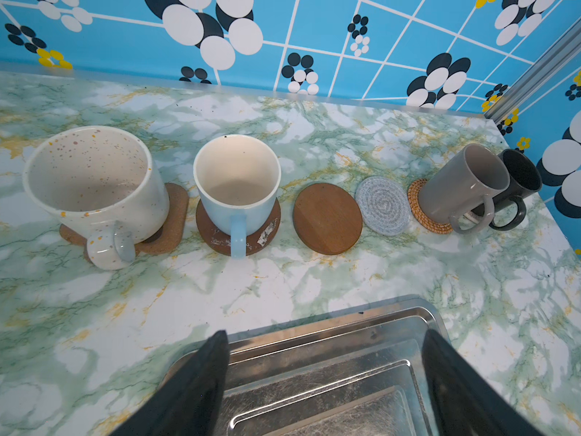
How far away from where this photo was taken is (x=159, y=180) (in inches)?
10.80

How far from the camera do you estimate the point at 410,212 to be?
403 millimetres

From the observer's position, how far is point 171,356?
0.28 m

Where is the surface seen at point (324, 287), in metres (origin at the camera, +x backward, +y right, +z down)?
(-0.334, 0.050, 0.087)

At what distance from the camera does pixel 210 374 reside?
0.289ft

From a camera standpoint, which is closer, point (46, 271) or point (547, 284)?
point (46, 271)

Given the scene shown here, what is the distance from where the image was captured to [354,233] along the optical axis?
36.1cm

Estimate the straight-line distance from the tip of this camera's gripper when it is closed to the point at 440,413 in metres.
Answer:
0.04

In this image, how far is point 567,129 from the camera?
1.531 feet

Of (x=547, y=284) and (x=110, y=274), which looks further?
(x=547, y=284)

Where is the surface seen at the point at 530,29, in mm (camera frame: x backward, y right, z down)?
(-427, 510, -374)

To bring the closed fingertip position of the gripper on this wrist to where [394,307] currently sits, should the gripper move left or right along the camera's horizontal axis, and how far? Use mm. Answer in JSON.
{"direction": "right", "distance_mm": 132}

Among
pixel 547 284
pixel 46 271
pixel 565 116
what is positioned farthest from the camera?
pixel 565 116

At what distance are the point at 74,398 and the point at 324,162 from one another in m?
0.39

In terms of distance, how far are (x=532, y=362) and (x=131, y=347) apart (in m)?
0.53

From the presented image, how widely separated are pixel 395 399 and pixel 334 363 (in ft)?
0.28

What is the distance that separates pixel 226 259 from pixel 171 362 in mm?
110

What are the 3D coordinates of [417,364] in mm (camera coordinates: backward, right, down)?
(-309, 168, 178)

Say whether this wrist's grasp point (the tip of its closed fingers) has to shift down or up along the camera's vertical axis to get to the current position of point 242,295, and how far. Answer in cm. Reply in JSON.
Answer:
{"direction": "down", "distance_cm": 4.2}

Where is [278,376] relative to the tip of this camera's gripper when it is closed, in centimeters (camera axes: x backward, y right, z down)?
(-19.0, -2.3, 11.8)

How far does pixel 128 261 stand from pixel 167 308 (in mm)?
75

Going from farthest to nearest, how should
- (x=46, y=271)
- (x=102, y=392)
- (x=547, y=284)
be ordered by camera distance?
(x=547, y=284) → (x=46, y=271) → (x=102, y=392)

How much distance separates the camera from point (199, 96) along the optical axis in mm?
432

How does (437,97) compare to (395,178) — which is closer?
(395,178)

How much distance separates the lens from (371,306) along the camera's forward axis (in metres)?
0.33

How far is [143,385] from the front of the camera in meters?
0.27

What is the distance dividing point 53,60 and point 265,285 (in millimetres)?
467
